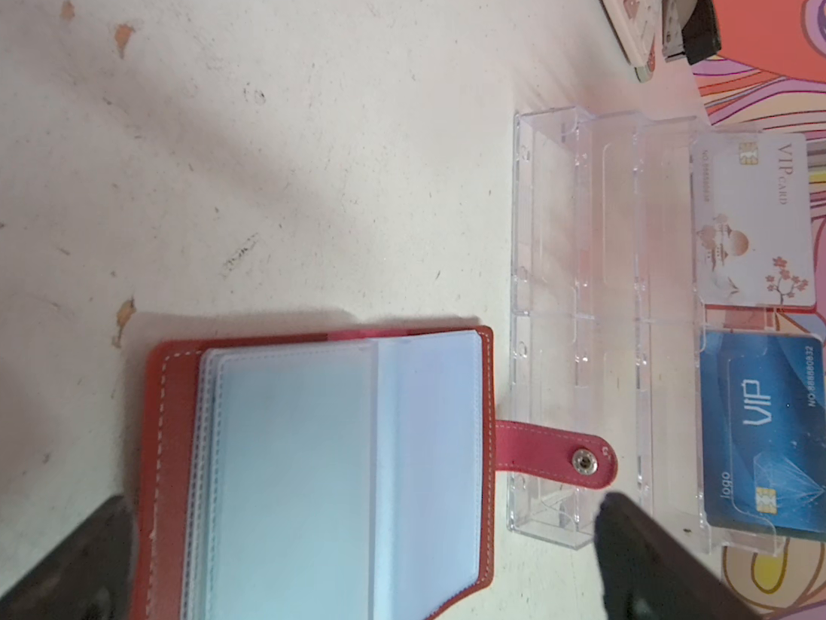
In the robot's view, is the white VIP card at (751, 169) narrower than 4.3 inches? Answer yes or no.
Yes.
On screen, relative to the white VIP card at (751, 169), is the teal credit card at (761, 373) up or down?
Down.
Which way should someone move the teal credit card at (761, 373) so it appears centred left-to-right in the photo, with the camera unchanged?
Left.
